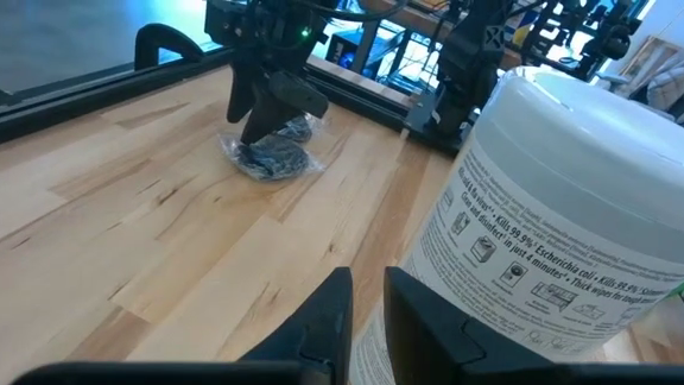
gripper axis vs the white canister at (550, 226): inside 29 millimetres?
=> No
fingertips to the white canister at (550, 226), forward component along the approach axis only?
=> It's 3.4 centimetres.
